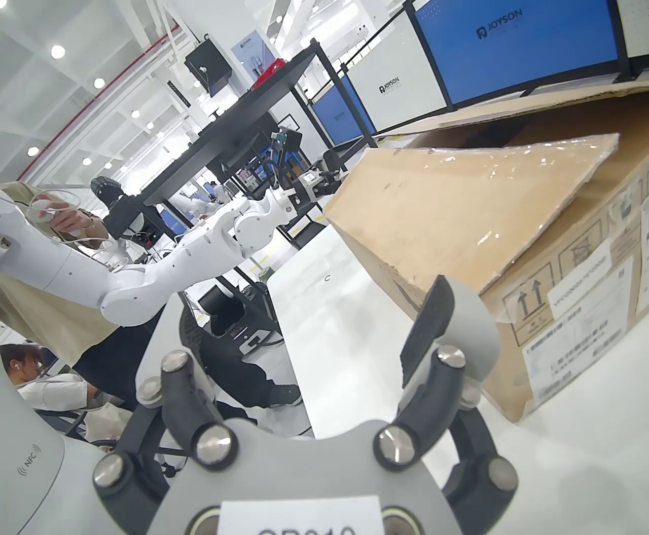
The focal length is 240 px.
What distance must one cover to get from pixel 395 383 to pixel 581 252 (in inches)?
9.09

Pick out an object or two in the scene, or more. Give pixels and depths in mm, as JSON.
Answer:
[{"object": "box", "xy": [456, 218], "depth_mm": 165}, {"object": "white label", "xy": [580, 278], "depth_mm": 137}]

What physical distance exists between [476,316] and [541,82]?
9.469ft

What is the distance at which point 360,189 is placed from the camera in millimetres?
314

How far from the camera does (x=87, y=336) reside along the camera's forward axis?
61.7 centimetres

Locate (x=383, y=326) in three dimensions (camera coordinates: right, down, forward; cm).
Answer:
(9.8, 8.5, 36.7)

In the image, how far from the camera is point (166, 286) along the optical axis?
49.8cm

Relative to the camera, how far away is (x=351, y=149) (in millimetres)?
933

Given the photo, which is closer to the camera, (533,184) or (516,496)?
(533,184)

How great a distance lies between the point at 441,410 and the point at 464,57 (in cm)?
310.5

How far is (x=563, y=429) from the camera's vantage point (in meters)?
0.181

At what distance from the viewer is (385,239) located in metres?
0.215

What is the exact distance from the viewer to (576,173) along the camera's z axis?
0.371 feet

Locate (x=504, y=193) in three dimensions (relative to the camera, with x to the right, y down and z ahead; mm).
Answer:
(114, -47, 143)

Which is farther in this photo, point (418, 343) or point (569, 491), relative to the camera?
point (569, 491)

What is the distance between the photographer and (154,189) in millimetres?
732

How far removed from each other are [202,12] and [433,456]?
4853mm

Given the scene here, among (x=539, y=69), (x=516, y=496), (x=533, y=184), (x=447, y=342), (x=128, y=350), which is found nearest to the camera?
(x=447, y=342)
